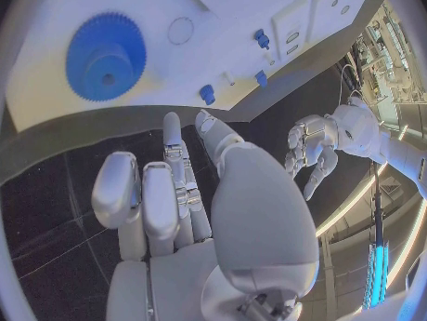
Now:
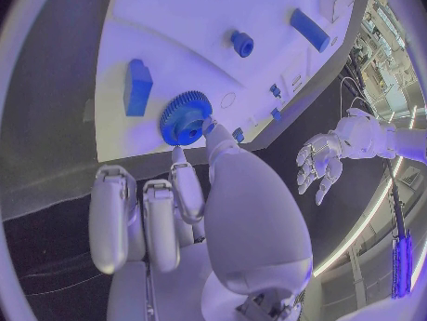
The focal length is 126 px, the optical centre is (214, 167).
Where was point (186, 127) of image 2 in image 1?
[93, 67]
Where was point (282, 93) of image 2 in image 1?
[271, 48]
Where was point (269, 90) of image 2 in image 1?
[253, 37]
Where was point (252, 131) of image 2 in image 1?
[228, 93]
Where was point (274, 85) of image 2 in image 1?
[260, 30]
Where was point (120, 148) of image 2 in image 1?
[33, 110]
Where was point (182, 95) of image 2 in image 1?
[92, 19]
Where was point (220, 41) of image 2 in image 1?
out of view
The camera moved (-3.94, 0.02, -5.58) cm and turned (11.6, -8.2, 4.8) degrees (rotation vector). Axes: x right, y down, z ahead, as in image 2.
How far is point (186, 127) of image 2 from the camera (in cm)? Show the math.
Match in image 1: (93, 67)
Lens distortion: too large to triangulate
Depth by eye ≈ 11.7 cm
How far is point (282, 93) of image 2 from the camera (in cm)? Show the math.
Match in image 1: (271, 48)
Lens distortion: too large to triangulate
Depth by eye ≈ 23.2 cm
